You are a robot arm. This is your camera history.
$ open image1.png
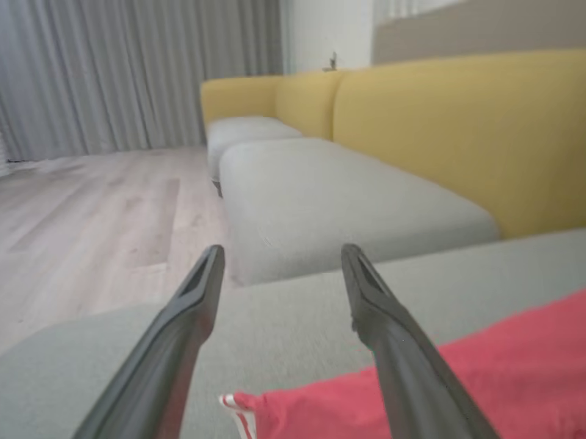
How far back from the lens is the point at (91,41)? approx. 284 centimeters
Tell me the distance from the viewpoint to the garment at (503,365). approx. 24 centimeters
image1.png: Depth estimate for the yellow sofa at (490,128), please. approx. 74 centimeters
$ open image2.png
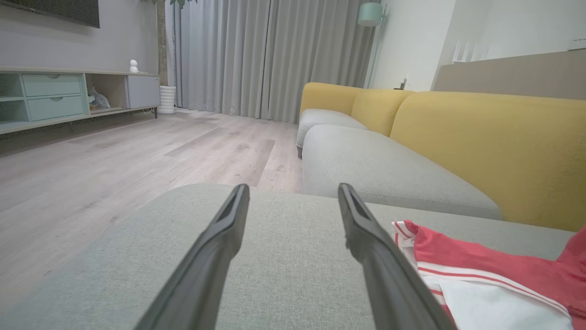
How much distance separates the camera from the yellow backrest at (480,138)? approx. 83 centimeters
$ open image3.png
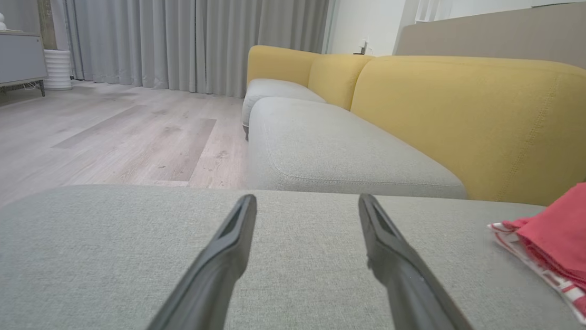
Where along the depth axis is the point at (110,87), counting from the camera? approx. 305 centimeters
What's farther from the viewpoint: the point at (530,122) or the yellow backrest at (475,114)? the yellow backrest at (475,114)
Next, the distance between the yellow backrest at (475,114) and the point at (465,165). approx. 15 centimeters
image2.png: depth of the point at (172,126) approx. 241 centimeters
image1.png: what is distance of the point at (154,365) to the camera approx. 6 centimeters
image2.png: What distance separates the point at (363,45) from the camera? approx. 338 centimeters
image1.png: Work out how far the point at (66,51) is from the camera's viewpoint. approx. 280 centimeters
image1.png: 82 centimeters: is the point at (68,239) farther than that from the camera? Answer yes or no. yes
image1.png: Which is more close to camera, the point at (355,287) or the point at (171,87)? the point at (355,287)
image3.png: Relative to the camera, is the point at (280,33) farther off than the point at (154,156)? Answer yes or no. yes
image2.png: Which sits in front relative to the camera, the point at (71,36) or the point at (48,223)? the point at (48,223)
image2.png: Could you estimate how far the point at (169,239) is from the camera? approx. 30 centimeters
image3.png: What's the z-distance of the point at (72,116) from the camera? approx. 185 centimeters
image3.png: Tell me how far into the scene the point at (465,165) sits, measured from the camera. approx. 73 centimeters
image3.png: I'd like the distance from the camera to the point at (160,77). approx. 338 centimeters
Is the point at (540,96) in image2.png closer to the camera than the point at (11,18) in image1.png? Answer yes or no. yes
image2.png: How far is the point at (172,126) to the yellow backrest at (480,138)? approx. 259 centimeters
